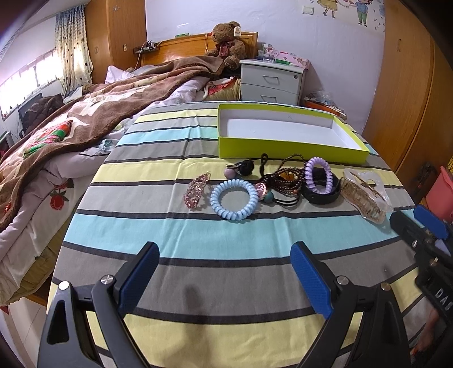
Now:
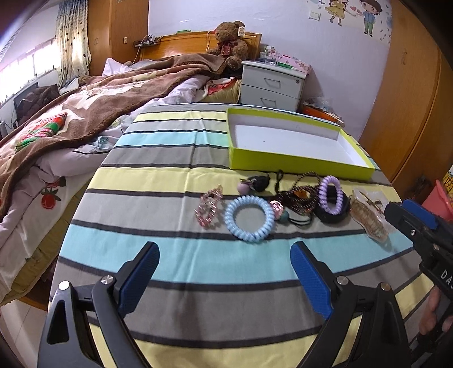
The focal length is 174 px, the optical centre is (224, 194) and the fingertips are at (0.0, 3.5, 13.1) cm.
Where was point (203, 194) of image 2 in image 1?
[192, 180]
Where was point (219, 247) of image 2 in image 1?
[203, 225]
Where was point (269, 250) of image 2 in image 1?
[252, 228]
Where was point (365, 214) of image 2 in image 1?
[357, 194]
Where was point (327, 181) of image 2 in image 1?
[313, 162]
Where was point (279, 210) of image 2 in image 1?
[263, 190]
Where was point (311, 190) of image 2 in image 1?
[298, 172]
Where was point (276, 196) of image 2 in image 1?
[261, 179]
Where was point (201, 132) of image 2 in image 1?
[195, 128]
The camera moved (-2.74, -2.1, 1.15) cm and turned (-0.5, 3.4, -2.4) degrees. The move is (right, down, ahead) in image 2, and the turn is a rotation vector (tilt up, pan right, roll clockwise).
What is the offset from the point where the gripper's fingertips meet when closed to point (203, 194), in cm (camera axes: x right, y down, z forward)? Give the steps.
In image 1: (192, 180)
Lens distortion: small
With the camera's turn undone = (192, 180) rotated by (0.5, -3.4, 2.4) degrees = (182, 177)
Parallax in x = 182 - 203 = -21 px
Pixels from centre = 182 - 224 = -42 px
Depth = (focal length × move right - pixels from centre × move ahead) / parallax = (174 × (-2.74) - (-42) × 1.15) / (-21) = (-476.76 - (-48.3)) / (-21) = -428.46 / (-21) = 20.4 cm
Right of the camera = (x - centre x) × depth / focal length = (203 - 224) × 20.4 / 174 = -2.5 cm
Down from the camera = (y - centre y) × depth / focal length = (194 - 194) × 20.4 / 174 = 0.0 cm
From the fingertips = (right, down, depth) - fingertips = (-2.5, 0.0, 20.4) - (0.0, 3.5, 13.1) = (-2.5, -3.5, 7.3) cm
Between the fingers? no
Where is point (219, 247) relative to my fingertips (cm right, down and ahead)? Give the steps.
In image 1: (203, 225)
Lens distortion: small
With the camera's turn undone = (203, 225) rotated by (0.5, -3.4, 2.4) degrees = (191, 223)
Parallax in x = 191 - 219 = -28 px
Pixels from centre = 191 - 224 = -33 px
Depth = (focal length × move right - pixels from centre × move ahead) / parallax = (174 × (-2.74) - (-33) × 1.15) / (-28) = (-476.76 - (-37.95)) / (-28) = -438.81 / (-28) = 15.7 cm
Right of the camera = (x - centre x) × depth / focal length = (219 - 224) × 15.7 / 174 = -0.5 cm
Down from the camera = (y - centre y) × depth / focal length = (247 - 194) × 15.7 / 174 = 4.8 cm
From the fingertips = (right, down, depth) - fingertips = (-0.5, 4.8, 15.7) - (0.0, 3.5, 13.1) = (-0.5, 1.3, 2.6) cm
Between the fingers? no
